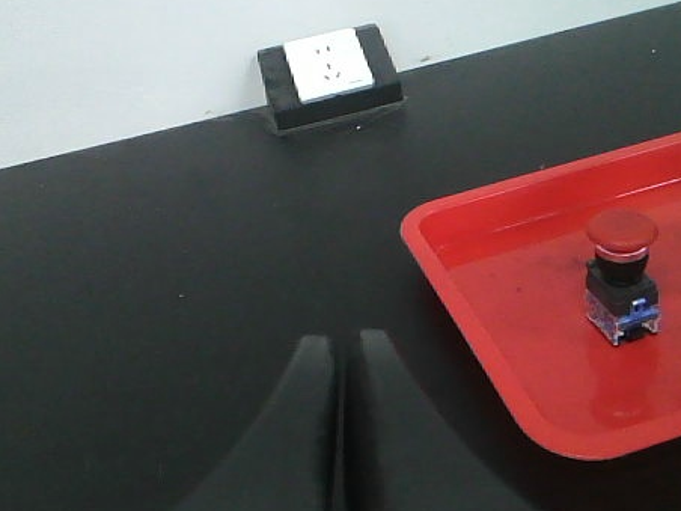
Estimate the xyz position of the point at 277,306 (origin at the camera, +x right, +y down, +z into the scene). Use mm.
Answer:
(-46, 38, 554)

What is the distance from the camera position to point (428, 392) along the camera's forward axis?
17.93 inches

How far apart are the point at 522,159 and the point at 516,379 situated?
31.6 cm

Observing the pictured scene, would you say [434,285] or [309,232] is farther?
[309,232]

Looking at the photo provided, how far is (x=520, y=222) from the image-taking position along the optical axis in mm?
580

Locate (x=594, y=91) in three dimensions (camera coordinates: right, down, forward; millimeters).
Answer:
(265, -171, 767)

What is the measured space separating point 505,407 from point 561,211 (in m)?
0.207

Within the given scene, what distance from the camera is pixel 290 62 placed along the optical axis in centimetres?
82.8

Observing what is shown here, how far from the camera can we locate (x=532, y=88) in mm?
800

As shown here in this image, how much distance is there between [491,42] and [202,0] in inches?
14.11

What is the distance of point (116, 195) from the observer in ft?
2.479

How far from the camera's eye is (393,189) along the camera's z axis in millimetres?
669

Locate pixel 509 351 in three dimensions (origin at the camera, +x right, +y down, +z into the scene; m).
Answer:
(0.105, 0.059, 0.468)

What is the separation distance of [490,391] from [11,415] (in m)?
0.312

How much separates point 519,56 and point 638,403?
1.848 feet

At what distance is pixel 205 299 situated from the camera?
578 millimetres

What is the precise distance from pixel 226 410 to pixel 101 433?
0.260ft

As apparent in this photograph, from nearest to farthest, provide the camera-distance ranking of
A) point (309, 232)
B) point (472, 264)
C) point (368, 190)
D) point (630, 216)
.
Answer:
1. point (630, 216)
2. point (472, 264)
3. point (309, 232)
4. point (368, 190)

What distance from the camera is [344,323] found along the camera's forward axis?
0.523 meters

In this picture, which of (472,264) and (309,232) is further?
(309,232)

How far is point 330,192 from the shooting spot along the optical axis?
68.4 centimetres

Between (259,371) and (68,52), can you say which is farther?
(68,52)

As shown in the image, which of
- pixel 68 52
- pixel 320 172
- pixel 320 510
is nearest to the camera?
pixel 320 510
